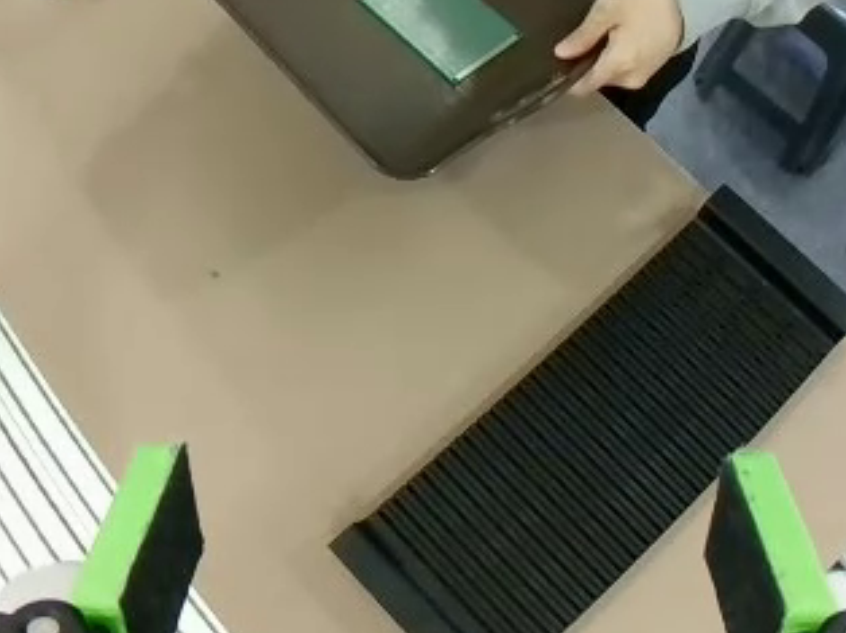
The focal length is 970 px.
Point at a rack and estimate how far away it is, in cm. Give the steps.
Position in the image: (588, 435)
Edges: (534, 369), (677, 519)
Span in pixels = √((677 - 534)² + (519 - 369)²) = 207 px
Physical span ≈ 17.8 cm
Distance = focal length · physical span / span in pixels = 970 · 17.8 / 207 = 83.4 cm
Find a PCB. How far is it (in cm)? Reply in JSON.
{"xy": [440, 17], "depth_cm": 78.7}
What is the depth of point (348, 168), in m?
0.927
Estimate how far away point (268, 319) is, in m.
0.858
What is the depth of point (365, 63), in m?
0.762
